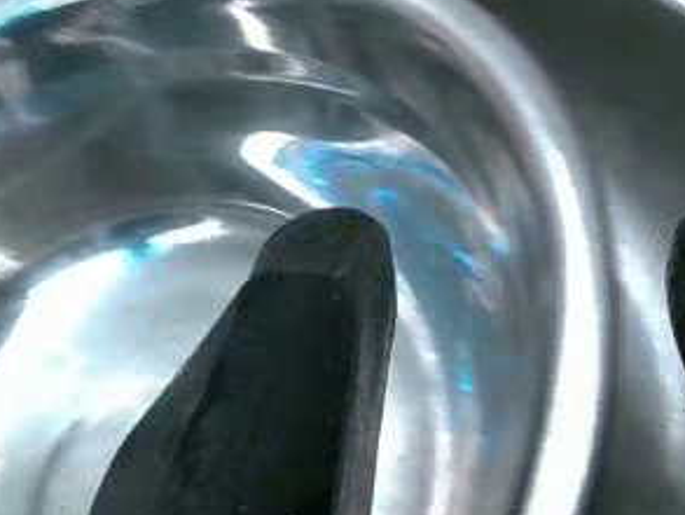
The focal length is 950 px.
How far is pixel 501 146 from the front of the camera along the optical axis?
11.9 cm

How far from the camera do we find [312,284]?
0.080 meters

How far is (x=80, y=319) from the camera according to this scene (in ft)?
0.587

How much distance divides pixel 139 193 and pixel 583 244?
0.340 feet

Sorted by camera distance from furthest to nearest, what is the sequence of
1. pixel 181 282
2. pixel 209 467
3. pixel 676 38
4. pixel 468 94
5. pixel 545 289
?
pixel 181 282, pixel 676 38, pixel 468 94, pixel 545 289, pixel 209 467

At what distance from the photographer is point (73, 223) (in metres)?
0.180

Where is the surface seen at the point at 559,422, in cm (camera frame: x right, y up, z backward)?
(2.0, -1.5, -8.5)

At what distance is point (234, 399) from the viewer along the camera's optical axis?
0.066 m

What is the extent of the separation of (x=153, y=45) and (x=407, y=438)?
7.5cm

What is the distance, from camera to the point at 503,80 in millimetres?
117

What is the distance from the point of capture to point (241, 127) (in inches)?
6.52

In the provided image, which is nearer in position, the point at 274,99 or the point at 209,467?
the point at 209,467

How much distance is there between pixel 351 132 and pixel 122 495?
0.097m

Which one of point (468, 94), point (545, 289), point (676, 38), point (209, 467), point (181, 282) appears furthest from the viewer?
point (181, 282)

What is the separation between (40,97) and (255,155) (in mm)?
38

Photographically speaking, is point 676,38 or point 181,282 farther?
point 181,282

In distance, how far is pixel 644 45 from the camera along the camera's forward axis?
15.0 centimetres

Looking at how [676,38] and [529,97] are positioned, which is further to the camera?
[676,38]

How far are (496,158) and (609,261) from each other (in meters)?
0.031

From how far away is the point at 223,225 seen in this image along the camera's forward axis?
0.178 m

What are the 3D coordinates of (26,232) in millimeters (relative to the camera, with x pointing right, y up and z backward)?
(-57, 4, -177)

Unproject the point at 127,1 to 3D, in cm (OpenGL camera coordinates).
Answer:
(-3.4, 4.1, -15.2)
